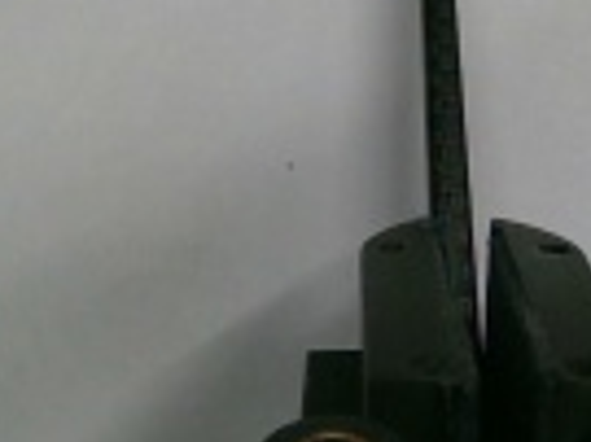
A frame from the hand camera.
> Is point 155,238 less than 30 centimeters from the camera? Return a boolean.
true
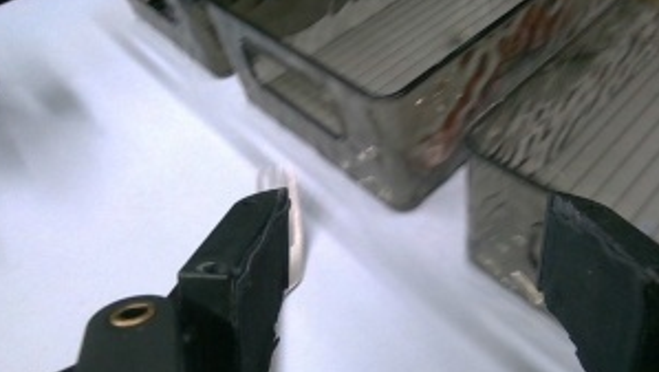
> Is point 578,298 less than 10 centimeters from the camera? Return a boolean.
true
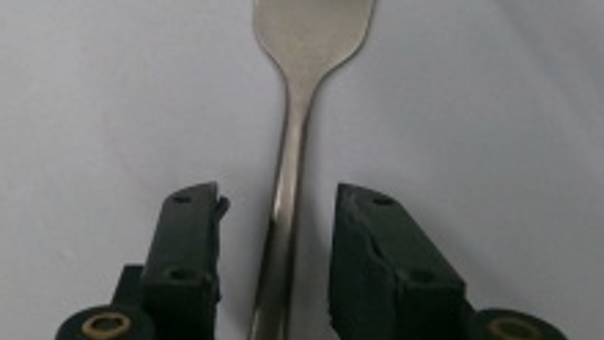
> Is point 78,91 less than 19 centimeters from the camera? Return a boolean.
true
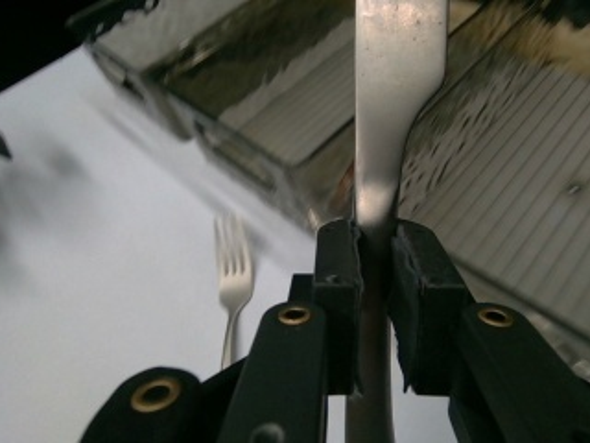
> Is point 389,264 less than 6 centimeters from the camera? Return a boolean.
false
